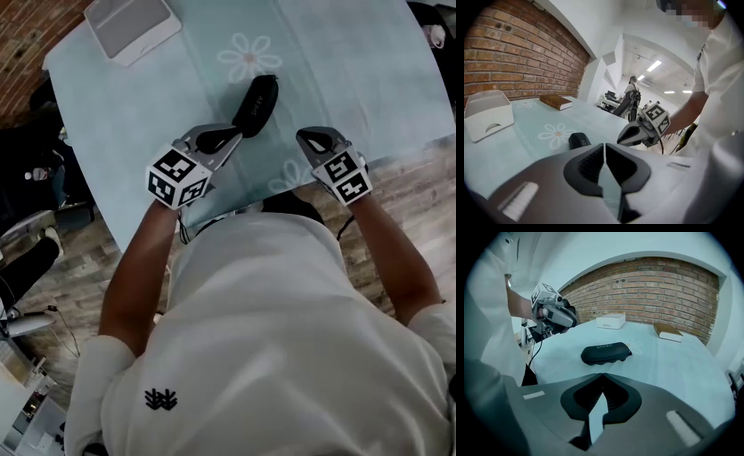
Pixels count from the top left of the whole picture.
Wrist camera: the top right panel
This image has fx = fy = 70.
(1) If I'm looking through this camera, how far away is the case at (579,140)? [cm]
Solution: 19.4 centimeters or so.
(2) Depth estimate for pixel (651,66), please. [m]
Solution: I'd estimate 2.391 meters.
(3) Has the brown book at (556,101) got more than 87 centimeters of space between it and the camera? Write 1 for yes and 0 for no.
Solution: 0
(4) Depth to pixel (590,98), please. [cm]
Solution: 122.4 centimeters, roughly.
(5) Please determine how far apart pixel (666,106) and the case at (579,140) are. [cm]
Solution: Just about 652.2 centimeters.
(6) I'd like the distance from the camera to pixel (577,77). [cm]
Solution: I'd estimate 92.9 centimeters.
